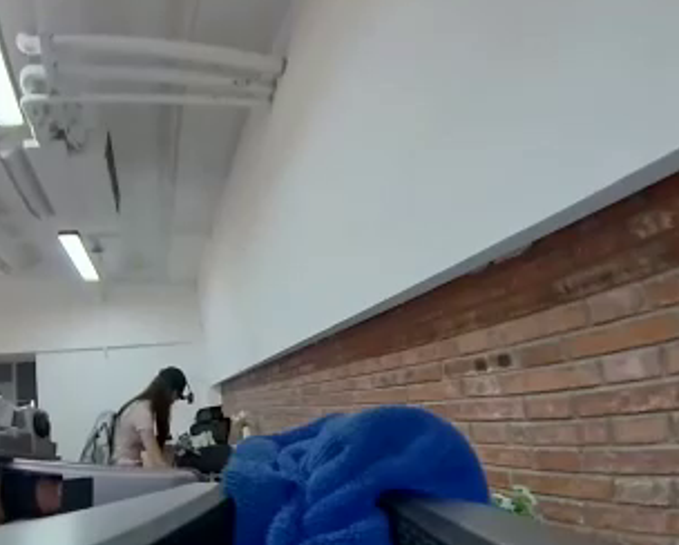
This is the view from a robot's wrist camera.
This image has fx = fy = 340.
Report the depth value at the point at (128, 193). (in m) It's about 2.908 metres away.
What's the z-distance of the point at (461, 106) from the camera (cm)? I'd estimate 71.4 centimetres.
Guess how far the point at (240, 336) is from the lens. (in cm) I'd estimate 256.5 centimetres.
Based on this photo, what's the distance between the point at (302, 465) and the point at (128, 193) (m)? About 3.561 metres.
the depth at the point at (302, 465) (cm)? It's roughly 8.4 centimetres from the lens.
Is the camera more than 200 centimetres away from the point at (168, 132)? yes
